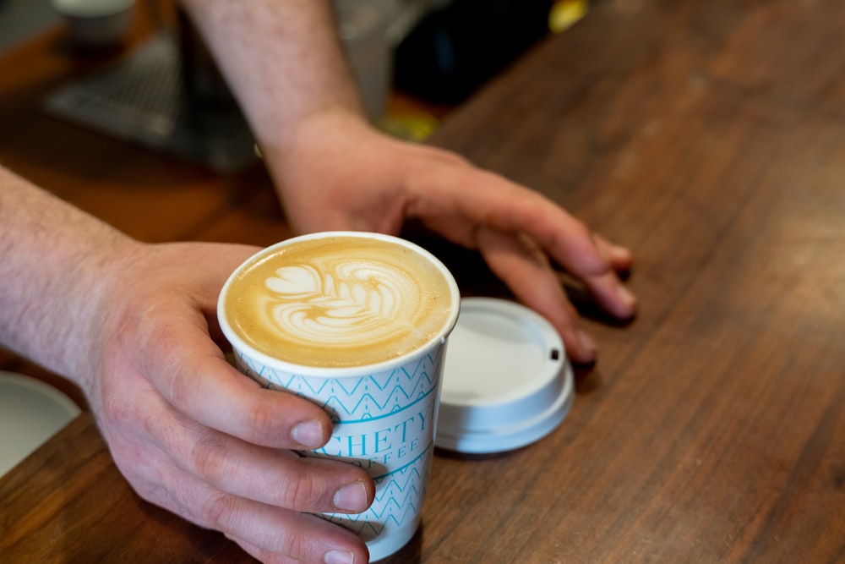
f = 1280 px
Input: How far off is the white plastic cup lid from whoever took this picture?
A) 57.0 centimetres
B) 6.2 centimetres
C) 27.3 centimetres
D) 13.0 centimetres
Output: A)
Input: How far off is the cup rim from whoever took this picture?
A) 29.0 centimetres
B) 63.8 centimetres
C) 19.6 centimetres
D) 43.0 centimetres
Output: D)
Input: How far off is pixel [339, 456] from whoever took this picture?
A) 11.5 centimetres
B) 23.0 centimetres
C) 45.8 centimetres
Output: C)
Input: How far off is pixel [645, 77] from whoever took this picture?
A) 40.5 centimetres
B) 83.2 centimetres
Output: B)
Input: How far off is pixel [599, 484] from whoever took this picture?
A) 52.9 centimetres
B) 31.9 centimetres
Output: A)
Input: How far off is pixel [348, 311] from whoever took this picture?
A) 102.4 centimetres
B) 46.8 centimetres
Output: B)
